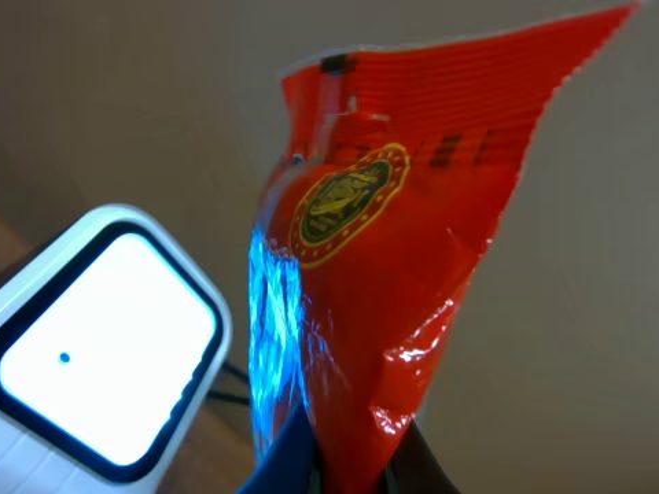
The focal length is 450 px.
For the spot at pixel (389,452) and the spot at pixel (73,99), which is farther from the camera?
spot at pixel (73,99)

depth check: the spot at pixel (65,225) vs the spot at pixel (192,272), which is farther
spot at pixel (65,225)

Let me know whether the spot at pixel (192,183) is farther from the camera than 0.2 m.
Yes

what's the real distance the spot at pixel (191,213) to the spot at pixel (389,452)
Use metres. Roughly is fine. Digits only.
0.24

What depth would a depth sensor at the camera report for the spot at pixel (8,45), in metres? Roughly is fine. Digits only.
0.23

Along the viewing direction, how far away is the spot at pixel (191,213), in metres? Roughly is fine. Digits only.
0.28

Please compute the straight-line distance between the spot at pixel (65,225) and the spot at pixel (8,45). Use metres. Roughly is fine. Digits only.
0.10

